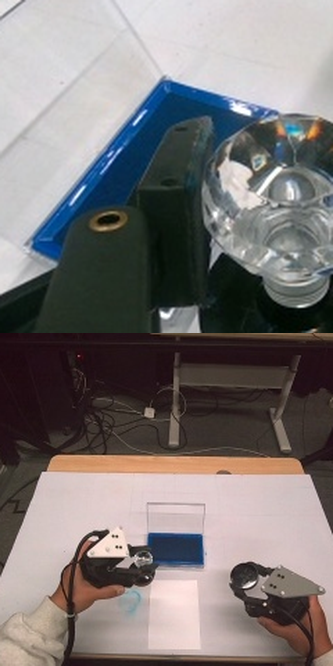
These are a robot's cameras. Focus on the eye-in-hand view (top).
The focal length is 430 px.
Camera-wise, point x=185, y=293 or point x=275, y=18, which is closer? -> Point x=185, y=293.
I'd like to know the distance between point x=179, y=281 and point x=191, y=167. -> 0.023 metres.
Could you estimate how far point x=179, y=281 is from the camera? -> 0.088 metres.
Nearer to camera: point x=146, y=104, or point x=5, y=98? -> Point x=5, y=98.
